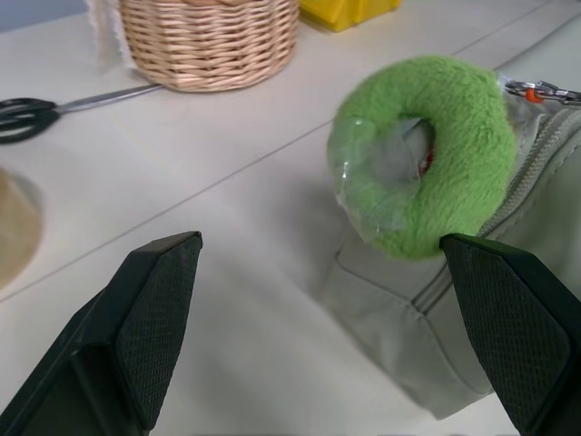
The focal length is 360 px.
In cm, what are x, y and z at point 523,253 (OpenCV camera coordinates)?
(5.0, 0.7, 7.7)

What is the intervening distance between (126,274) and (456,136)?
96mm

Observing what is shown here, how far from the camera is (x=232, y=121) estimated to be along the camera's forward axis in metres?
0.350

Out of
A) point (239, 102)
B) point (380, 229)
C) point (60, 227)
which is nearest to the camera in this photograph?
point (380, 229)

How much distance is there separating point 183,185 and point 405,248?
226mm

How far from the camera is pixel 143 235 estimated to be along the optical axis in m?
0.262

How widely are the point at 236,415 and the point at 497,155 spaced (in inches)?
6.72

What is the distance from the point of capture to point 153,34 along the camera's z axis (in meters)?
0.331

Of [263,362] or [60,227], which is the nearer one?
[263,362]

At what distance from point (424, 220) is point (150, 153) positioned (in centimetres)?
27.3

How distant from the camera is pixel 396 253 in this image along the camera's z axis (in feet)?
0.368

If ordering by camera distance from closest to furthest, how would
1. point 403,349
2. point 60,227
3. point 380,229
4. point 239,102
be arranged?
1. point 380,229
2. point 403,349
3. point 60,227
4. point 239,102

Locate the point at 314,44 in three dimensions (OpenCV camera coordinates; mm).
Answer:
(30, -221, 453)

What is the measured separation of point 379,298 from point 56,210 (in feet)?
0.812

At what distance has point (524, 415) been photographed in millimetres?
66

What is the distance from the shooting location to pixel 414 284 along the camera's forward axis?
14.7cm

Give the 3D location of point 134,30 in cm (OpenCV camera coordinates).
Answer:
(-14.7, -17.8, 33.4)

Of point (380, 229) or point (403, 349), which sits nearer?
point (380, 229)

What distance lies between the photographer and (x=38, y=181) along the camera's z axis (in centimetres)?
29.1

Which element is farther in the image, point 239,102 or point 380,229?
point 239,102

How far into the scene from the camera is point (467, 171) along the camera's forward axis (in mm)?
104

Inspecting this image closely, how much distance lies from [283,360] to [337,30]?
0.428m

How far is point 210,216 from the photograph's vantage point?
0.275 metres
